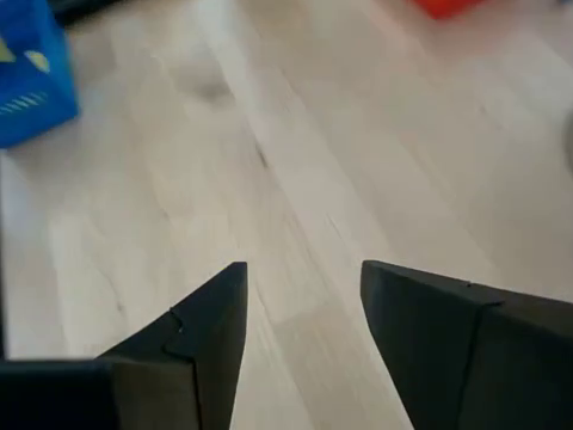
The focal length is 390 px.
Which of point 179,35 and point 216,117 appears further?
point 179,35

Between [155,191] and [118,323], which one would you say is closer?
[118,323]

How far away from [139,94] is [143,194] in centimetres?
11.3

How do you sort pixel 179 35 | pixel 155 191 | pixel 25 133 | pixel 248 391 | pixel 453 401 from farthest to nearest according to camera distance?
pixel 179 35
pixel 25 133
pixel 155 191
pixel 248 391
pixel 453 401

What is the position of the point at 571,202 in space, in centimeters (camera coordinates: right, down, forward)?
(18.2, -0.8, 25.3)

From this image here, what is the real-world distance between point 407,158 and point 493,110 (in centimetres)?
7.5

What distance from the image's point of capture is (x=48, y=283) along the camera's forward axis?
0.293 meters

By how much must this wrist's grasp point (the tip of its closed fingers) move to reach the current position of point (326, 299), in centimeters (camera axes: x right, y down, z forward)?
(1.9, 3.6, 14.3)

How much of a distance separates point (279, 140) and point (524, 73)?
7.66 inches

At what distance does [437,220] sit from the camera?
0.263 metres

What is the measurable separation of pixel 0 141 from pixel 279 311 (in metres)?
0.312

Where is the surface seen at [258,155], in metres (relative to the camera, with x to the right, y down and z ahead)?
(-0.023, -0.047, 0.310)

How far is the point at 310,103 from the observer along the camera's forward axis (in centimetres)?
32.4

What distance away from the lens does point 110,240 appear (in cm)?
30.0

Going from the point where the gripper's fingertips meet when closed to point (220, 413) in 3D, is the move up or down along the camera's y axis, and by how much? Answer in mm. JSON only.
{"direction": "down", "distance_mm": 20}

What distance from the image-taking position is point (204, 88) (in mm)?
353

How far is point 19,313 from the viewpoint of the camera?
287 mm

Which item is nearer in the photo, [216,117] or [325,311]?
[325,311]

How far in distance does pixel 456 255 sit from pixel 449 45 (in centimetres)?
18.4

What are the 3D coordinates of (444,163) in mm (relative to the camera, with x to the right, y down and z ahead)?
(113, -37, 280)

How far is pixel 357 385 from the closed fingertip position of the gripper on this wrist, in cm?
14.7

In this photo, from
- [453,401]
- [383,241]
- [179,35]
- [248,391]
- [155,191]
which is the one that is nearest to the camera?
[453,401]

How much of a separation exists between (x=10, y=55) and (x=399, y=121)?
416mm

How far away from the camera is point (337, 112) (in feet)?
1.034

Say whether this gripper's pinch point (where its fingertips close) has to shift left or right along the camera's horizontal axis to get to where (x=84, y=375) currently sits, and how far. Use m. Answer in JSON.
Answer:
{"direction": "left", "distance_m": 0.025}

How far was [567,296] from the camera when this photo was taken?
0.755 feet

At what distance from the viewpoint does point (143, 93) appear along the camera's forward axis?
36.4cm
